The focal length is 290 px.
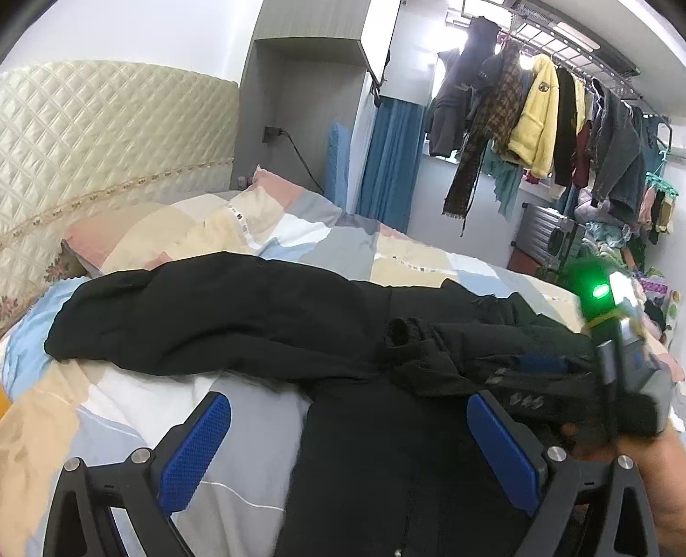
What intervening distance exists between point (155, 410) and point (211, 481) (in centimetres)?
10.5

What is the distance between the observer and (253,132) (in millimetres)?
1178

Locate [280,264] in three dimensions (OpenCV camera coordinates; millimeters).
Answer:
(-81, -19, 372)

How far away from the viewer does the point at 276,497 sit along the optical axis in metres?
0.175

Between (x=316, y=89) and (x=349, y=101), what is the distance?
0.185 meters

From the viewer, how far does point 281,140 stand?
136.8 cm

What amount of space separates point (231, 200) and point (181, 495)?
0.725 m

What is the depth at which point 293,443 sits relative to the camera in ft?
0.753

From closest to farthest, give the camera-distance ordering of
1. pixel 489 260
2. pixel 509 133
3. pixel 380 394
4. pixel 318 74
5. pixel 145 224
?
pixel 380 394
pixel 145 224
pixel 509 133
pixel 318 74
pixel 489 260

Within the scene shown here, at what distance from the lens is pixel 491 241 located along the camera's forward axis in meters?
2.216

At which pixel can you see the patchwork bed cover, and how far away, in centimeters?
(135, 404), 22.2 centimeters

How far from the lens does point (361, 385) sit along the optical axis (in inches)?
11.52

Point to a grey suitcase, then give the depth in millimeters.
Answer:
(541, 236), 1737 millimeters

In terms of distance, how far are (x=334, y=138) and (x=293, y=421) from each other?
986 millimetres

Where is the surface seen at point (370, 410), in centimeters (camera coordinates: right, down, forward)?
(2.7, 13.0, 26.2)

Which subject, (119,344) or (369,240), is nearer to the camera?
(119,344)

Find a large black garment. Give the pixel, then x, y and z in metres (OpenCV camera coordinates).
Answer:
(224,320), at (-0.133, 0.044, 0.299)

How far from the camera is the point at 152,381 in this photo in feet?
0.836

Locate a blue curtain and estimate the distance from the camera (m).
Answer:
[391,161], 2.001 m

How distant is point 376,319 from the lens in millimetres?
397

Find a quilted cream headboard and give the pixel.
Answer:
(74, 143)

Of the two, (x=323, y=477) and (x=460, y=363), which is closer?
(x=323, y=477)
